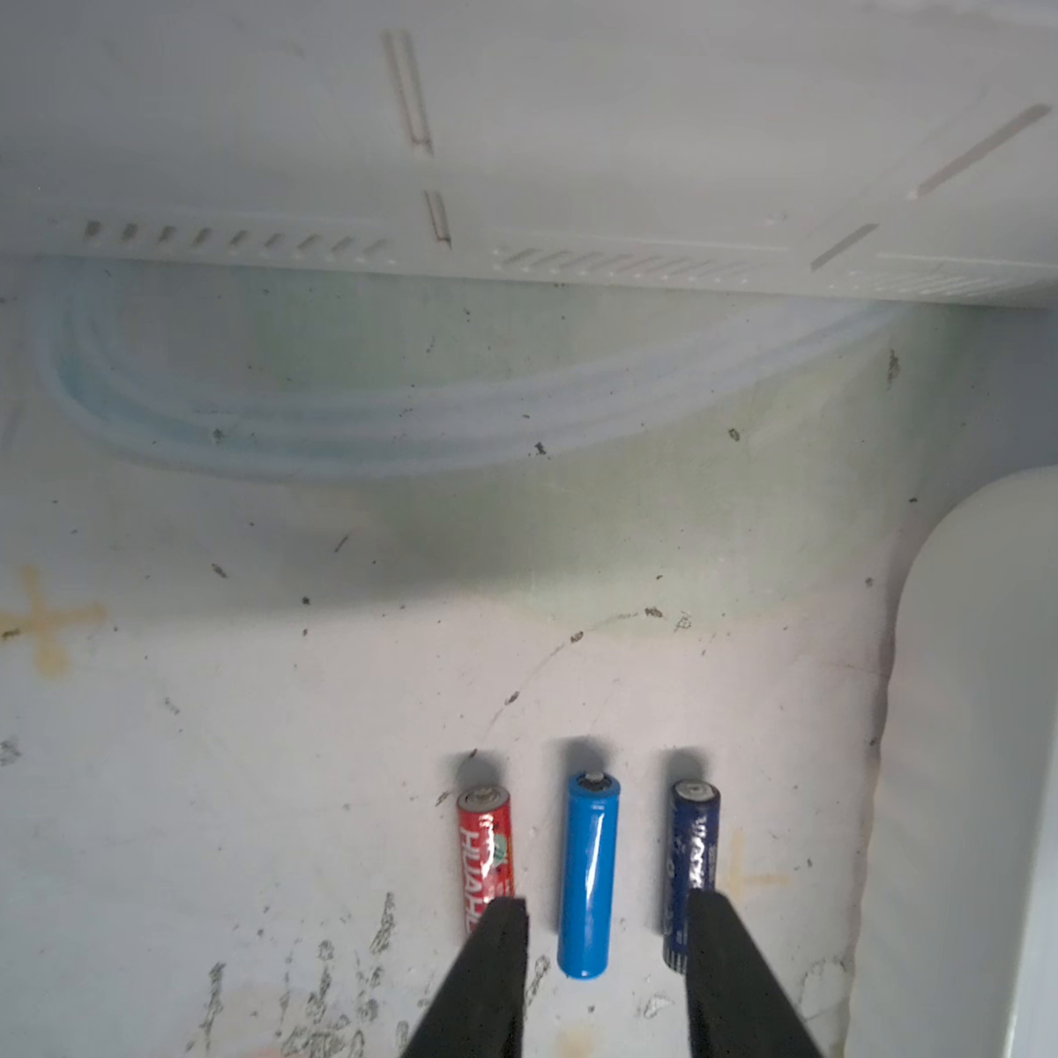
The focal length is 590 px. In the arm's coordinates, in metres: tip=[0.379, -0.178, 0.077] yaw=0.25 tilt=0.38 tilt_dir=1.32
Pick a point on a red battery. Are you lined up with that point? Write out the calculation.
Red battery: pixel (486, 813)
Where the gripper would land: (562, 730)
Error right in the picture ≈ -0.020 m
Error up in the picture ≈ -0.013 m
Picture right, in the arm's axes = (cos(yaw), sin(yaw)) = (cos(0.25), sin(0.25)) = (0.969, 0.247)
Picture up, in the arm's axes = (-sin(yaw), cos(yaw)) = (-0.247, 0.969)
Move = error right × picture right + error up × picture up = -0.020 × (0.969, 0.247) + (-0.013) × (-0.247, 0.969) = (-0.016, -0.018) m
Target = tip + move = (0.379, -0.178) + (-0.016, -0.018) = (0.363, -0.196) m
Distance to move = √((-0.016)² + (-0.018)²) = 0.024 m
Lined up (within 0.02 m)? 0.024 ≥ 0.02, so no
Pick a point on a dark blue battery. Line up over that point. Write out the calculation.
Dark blue battery: pixel (691, 850)
Where the gripper would land: (562, 730)
Error right in the picture ≈ 0.032 m
Error up in the picture ≈ -0.029 m
Picture right, in the arm's axes = (cos(yaw), sin(yaw)) = (cos(0.25), sin(0.25)) = (0.969, 0.247)
Picture up, in the arm's axes = (-sin(yaw), cos(yaw)) = (-0.247, 0.969)
Move = error right × picture right + error up × picture up = 0.032 × (0.969, 0.247) + (-0.029) × (-0.247, 0.969) = (0.038, -0.020) m
Target = tip + move = (0.379, -0.178) + (0.038, -0.020) = (0.417, -0.198) m
Distance to move = √(0.038² + (-0.020)²) = 0.043 m
Lined up before the move (within 0.02 m)? 0.043 ≥ 0.02, so no
